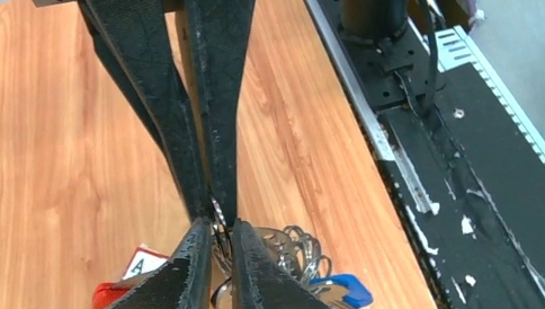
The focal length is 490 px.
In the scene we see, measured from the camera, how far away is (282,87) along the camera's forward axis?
0.491 meters

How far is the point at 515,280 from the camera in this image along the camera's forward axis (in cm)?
36.7

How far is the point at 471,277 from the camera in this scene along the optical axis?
0.372 metres

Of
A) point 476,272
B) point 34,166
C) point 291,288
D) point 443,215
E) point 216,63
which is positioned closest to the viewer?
point 291,288

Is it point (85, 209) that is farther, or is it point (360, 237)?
point (85, 209)

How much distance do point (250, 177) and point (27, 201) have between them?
0.711 feet

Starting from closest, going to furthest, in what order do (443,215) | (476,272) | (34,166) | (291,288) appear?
(291,288) → (476,272) → (443,215) → (34,166)

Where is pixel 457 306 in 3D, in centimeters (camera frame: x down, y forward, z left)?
(11.0, 36.2, -13.3)

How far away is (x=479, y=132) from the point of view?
435 millimetres

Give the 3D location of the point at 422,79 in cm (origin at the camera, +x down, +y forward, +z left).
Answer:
(-6.9, 46.8, -13.8)

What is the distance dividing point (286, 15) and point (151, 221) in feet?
0.901

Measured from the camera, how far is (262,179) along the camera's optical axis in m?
0.434

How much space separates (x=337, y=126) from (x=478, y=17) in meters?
0.186

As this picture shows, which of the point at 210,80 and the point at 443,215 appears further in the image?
the point at 443,215

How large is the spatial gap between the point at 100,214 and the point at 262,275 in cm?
36.6

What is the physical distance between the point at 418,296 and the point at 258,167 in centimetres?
17.0

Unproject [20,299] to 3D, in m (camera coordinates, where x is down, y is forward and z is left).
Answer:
(0.124, 0.392, 0.215)

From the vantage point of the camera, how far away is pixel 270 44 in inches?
20.66

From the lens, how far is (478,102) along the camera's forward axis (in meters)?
0.453

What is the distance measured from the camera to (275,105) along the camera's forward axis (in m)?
0.479

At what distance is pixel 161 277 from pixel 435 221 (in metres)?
0.340

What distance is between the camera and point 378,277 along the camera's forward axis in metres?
0.377

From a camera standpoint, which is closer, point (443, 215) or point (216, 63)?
point (216, 63)
